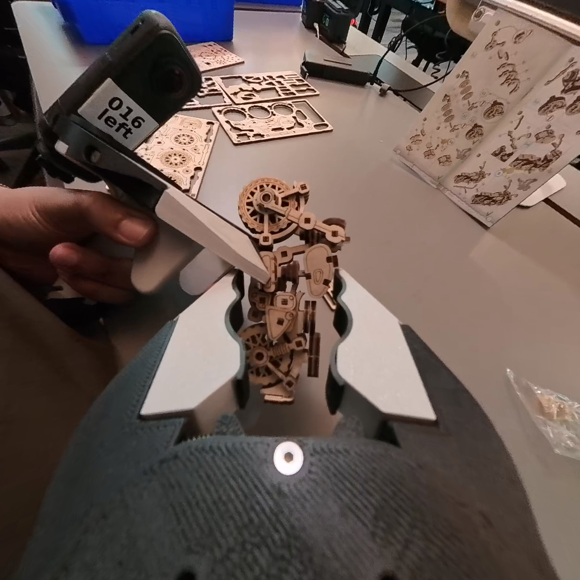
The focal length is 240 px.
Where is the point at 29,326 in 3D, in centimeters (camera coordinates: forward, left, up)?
(14.7, 15.8, -2.2)

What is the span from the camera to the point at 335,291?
0.127 m

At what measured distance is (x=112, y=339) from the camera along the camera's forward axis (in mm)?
184

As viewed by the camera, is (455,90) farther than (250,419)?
Yes

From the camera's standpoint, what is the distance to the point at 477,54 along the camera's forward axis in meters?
0.289

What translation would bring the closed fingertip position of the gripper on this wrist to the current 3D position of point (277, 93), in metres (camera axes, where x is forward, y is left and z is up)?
(0.269, 0.022, 0.326)

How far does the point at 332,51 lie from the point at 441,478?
0.790 meters

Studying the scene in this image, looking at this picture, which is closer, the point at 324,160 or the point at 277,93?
the point at 324,160

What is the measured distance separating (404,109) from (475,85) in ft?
0.642

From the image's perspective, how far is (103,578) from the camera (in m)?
0.036

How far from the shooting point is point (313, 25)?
612 mm

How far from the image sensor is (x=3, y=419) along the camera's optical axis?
0.125 m

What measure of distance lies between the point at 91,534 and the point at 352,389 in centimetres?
5.9

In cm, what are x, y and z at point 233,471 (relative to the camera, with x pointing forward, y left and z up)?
(4.8, 1.1, -3.6)

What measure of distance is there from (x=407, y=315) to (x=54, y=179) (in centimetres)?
38.3

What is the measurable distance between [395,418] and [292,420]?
5.14 inches

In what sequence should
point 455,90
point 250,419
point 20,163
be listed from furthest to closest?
point 20,163
point 455,90
point 250,419

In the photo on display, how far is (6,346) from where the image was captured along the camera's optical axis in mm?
133

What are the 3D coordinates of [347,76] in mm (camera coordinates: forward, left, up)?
(477, -113, 419)

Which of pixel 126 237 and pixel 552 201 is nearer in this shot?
pixel 126 237

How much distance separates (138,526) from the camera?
0.041 metres

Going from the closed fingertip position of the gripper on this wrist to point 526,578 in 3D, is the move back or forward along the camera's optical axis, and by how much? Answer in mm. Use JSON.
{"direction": "back", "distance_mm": 115}

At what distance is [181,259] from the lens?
128 millimetres

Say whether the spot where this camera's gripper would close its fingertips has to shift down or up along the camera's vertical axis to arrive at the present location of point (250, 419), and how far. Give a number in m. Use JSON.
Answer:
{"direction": "down", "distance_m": 0.105}

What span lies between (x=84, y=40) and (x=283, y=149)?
1.292ft

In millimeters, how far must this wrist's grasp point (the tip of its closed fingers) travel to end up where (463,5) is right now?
456

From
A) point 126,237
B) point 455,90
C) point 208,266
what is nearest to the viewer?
point 126,237
